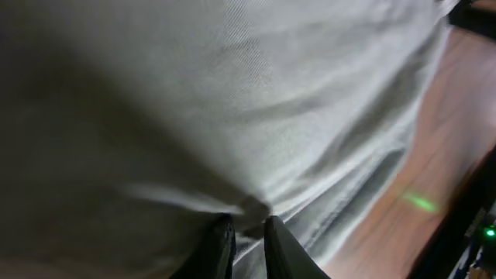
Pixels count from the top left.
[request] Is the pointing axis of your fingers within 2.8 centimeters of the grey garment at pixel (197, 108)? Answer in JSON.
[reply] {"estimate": false}
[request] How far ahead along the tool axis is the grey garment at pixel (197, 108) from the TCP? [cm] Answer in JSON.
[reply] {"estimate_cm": 1.9}
